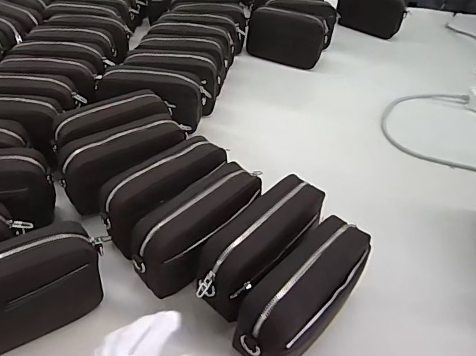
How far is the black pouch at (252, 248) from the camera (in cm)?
50.8
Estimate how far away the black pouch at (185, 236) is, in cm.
52.8
